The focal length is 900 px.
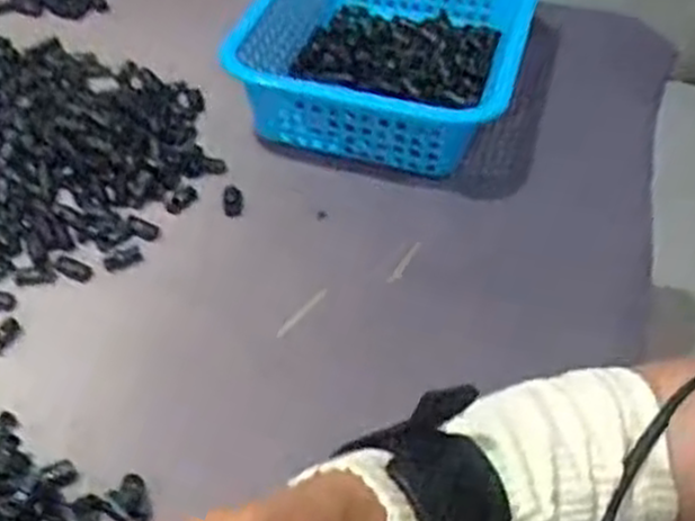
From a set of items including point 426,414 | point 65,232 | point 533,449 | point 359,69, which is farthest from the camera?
point 359,69

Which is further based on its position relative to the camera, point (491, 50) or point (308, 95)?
point (491, 50)

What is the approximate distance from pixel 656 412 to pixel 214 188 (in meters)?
0.429

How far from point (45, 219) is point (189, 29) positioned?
0.315 m

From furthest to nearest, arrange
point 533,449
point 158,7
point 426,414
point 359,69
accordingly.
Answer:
point 158,7 > point 359,69 > point 533,449 > point 426,414

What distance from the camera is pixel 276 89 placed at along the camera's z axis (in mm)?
697

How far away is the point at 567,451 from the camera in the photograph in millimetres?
317

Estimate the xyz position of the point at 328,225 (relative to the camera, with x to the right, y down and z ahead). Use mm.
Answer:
(-15, -26, 686)

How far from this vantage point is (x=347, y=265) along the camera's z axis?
0.680 m

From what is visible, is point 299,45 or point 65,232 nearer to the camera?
point 65,232

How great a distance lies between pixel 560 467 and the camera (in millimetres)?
313

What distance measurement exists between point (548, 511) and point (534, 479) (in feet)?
0.036

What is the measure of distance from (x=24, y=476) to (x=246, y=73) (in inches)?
14.04

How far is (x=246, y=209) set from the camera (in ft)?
2.249

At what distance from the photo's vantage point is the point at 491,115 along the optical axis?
0.692 m

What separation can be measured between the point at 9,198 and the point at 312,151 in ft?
0.789

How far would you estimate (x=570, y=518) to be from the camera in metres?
0.313

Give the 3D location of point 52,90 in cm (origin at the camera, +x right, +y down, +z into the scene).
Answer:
(-24.2, -14.0, 72.9)

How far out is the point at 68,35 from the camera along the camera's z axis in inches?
32.81

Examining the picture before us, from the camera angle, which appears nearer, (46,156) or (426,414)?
(426,414)

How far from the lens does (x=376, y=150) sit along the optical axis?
721 mm

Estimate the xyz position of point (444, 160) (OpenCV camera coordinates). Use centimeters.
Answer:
(7.5, -7.8, 72.5)

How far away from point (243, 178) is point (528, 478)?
447 mm
